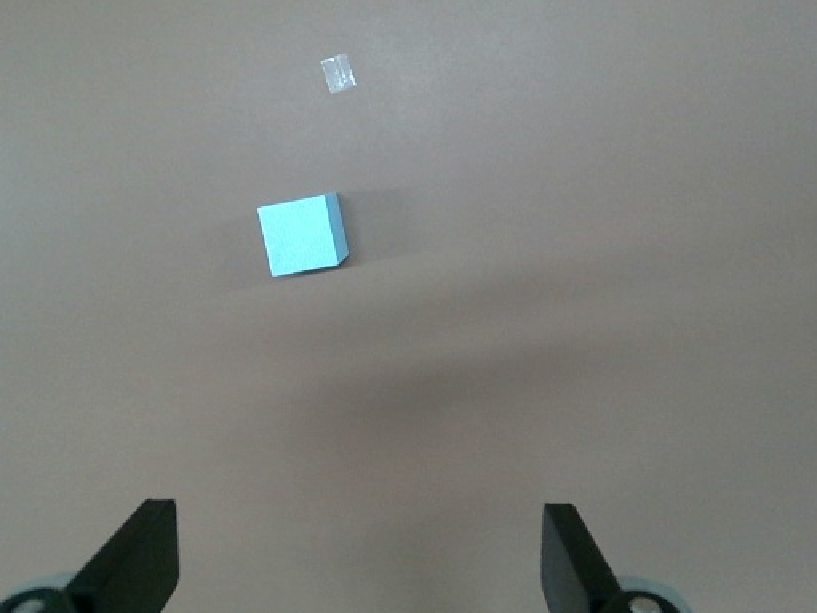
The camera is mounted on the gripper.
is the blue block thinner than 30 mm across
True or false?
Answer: False.
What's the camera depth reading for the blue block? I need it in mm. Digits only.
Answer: 519
